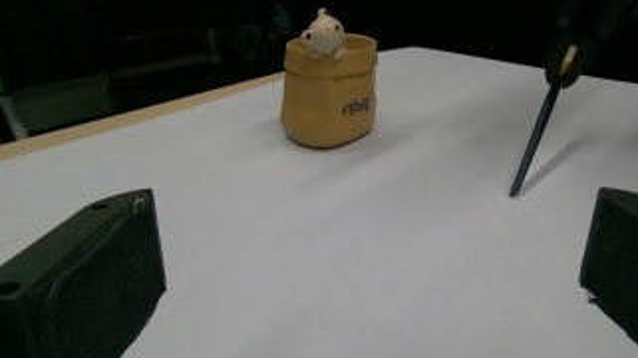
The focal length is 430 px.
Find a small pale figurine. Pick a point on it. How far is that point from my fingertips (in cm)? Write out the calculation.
Where the fingertips would meet: at (380, 210), depth ≈ 11.2 cm
Small pale figurine: at (322, 38), depth ≈ 30.9 cm
Ahead = object depth - fingertip depth = 30.9 - 11.2 = 19.7 cm
Right of the fingertips ≈ -2.3 cm
Down from the fingertips ≈ -12.0 cm
Total distance = sqrt(ahead^2 + right^2 + down^2) = sqrt(19.7^2 + (-2.3)^2 + (-12.0)^2) = 23.2 cm
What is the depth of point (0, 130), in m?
1.450
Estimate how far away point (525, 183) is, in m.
0.310
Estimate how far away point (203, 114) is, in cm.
43.9
